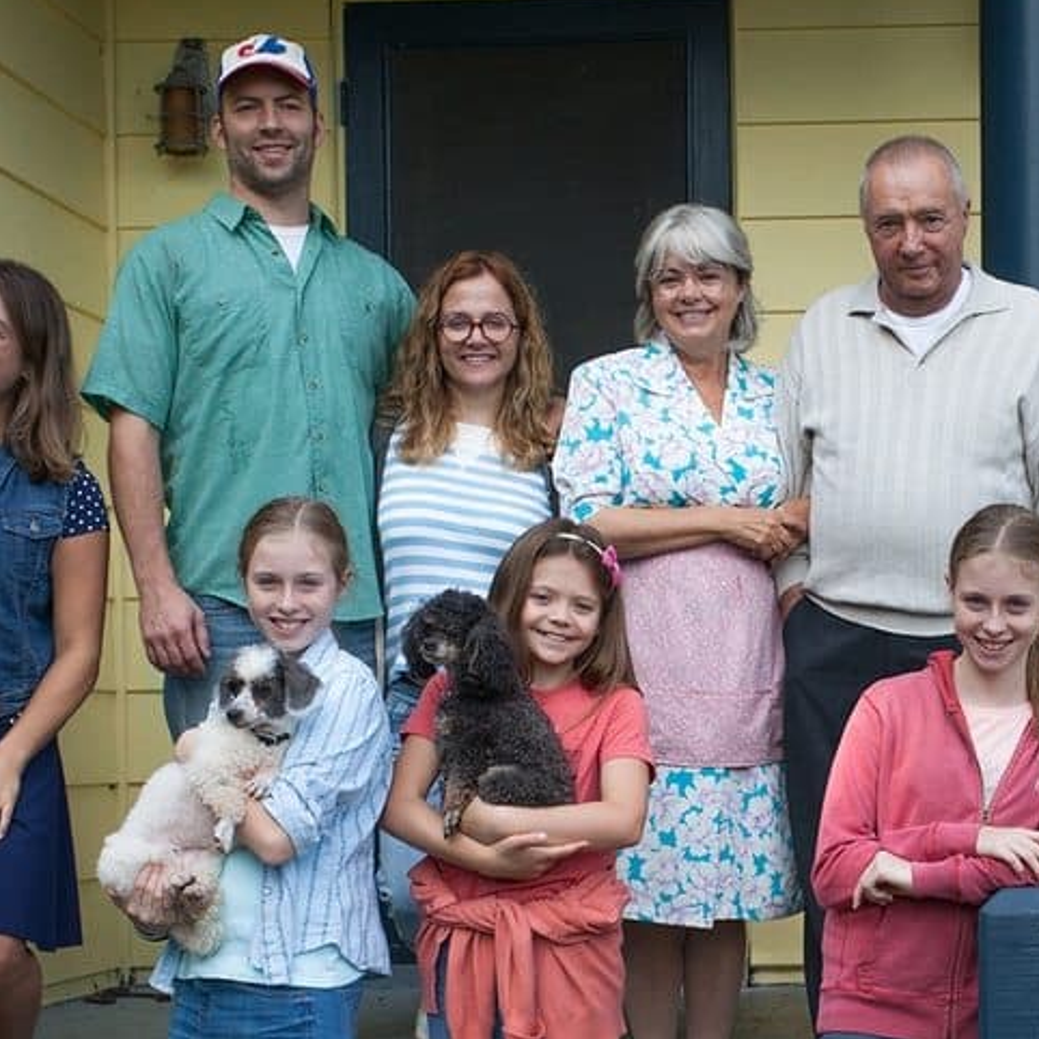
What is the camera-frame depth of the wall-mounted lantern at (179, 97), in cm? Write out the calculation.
Edge pixels: (184, 37), (180, 158)
Actual size across the line of sight ≈ 33.9 cm
Size in the image = √((184 - 180)² + (158 - 37)²) = 121 px
Focal length ≈ 2110 px
Depth = focal length · actual size / size in the image = 2110 · 33.9 / 121 = 591.1 cm
